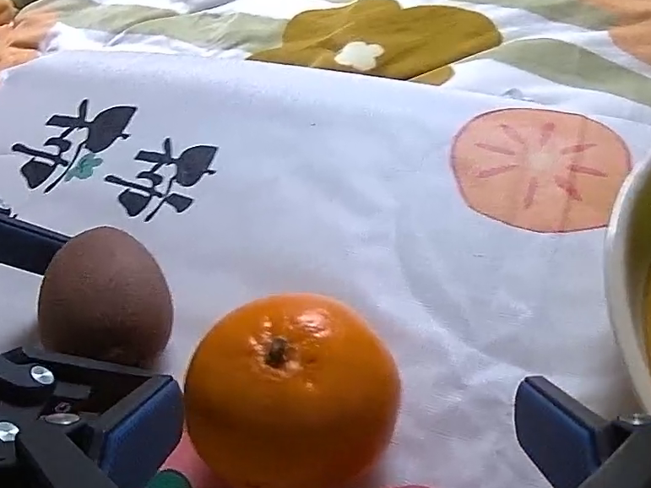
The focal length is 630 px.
> Say someone nudges the brown kiwi straight toward the middle of the picture. Would it slide right or left?
(A) right (B) left
A
> If I put my fingers on the right side of the brown kiwi, from the camera's view, are they between the brown kiwi and the orange seen at <291, 389>?
(A) no (B) yes
B
